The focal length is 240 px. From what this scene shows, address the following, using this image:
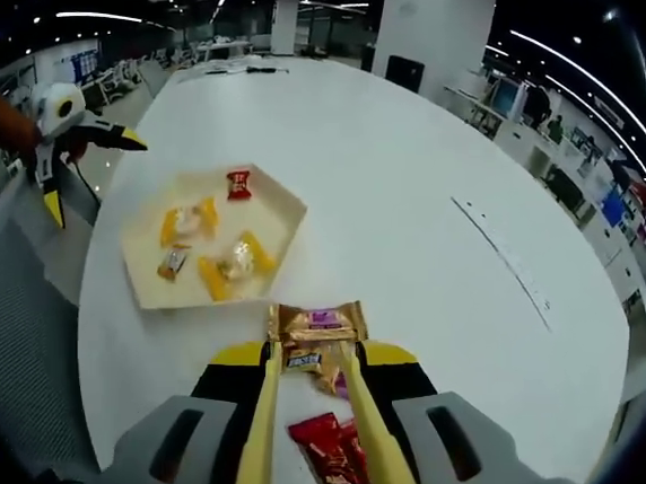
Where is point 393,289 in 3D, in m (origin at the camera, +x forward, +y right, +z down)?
(0.244, 0.075, 0.051)

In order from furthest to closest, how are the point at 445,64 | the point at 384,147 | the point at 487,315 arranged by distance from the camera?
the point at 445,64, the point at 384,147, the point at 487,315

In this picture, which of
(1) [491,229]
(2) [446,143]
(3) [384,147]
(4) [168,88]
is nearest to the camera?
(1) [491,229]

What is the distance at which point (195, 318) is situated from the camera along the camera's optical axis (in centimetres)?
19.2

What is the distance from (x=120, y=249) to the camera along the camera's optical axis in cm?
22.1

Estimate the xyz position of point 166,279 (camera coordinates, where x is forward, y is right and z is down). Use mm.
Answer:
(204, -159, 39)

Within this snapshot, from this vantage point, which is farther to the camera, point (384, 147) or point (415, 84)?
point (415, 84)

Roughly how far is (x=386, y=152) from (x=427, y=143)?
17.0 centimetres

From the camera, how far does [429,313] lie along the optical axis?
0.229 metres

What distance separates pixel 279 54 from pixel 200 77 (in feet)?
16.451

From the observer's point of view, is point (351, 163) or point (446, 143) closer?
point (351, 163)

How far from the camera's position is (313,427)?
14.1 centimetres

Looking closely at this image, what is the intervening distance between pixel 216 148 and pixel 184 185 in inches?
5.58

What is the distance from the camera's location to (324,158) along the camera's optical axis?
1.295ft

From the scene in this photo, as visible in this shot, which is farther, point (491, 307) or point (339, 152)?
point (339, 152)

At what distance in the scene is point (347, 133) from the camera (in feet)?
1.579

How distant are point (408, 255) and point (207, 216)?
0.792 ft

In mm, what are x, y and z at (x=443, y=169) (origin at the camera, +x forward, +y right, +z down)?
(444, 257, -152)

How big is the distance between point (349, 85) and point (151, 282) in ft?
3.263

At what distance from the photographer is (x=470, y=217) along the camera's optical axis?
0.351 m

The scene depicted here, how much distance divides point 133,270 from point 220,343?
119 mm

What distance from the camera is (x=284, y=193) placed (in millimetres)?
272

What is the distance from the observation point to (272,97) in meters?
0.608
